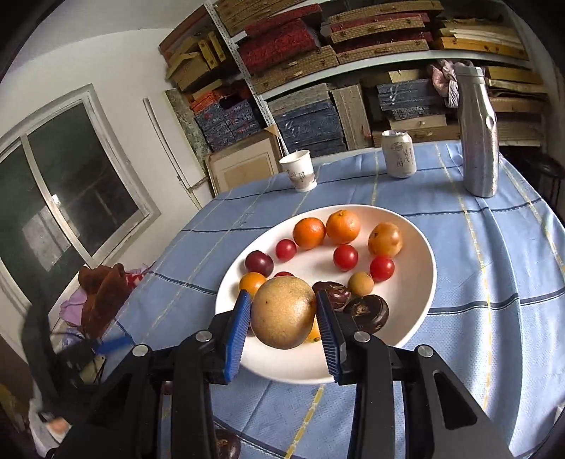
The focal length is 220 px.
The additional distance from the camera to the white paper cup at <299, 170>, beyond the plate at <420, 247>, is 26 centimetres.
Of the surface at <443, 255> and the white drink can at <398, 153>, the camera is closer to the surface at <443, 255>.
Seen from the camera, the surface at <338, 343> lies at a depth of 7 centimetres.
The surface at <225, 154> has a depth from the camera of 142 centimetres.
